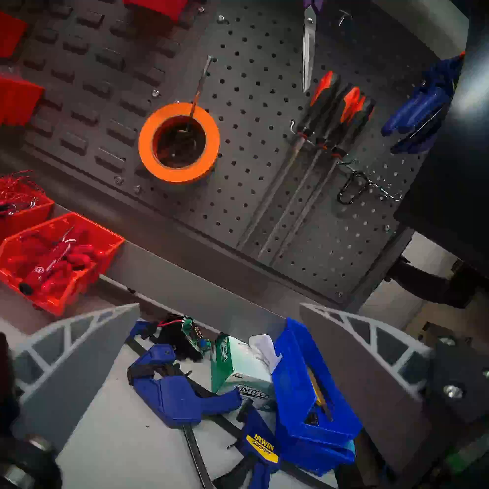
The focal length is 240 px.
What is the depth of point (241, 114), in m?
0.36
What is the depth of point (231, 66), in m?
0.34
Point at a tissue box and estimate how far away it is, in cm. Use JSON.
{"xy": [236, 367], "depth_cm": 38.0}
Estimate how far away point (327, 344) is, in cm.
8.8
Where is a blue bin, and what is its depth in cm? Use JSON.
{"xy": [295, 396], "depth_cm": 31.0}
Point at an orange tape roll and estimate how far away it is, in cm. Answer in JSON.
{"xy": [170, 116], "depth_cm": 32.9}
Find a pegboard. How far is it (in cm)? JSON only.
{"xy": [100, 56], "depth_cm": 33.8}
